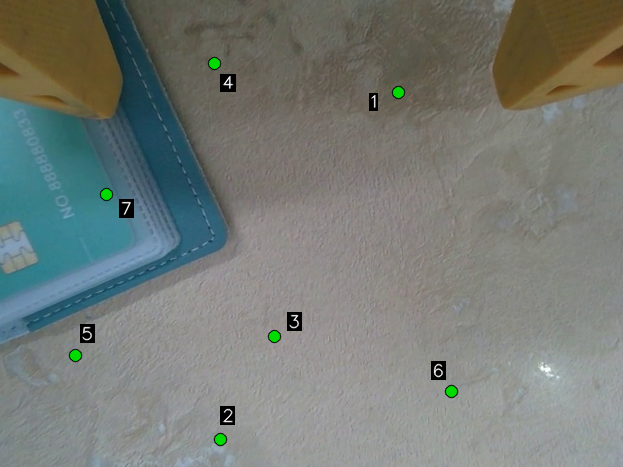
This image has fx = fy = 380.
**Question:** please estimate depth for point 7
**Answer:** 0.093 m

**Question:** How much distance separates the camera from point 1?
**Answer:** 0.106 m

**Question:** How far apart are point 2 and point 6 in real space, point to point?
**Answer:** 0.072 m

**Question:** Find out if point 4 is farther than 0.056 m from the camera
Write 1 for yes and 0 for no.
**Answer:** 1

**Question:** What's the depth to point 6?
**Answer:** 0.117 m

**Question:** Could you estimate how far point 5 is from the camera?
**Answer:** 0.107 m

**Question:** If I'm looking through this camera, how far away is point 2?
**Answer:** 0.113 m

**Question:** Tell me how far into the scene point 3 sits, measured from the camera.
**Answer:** 0.111 m

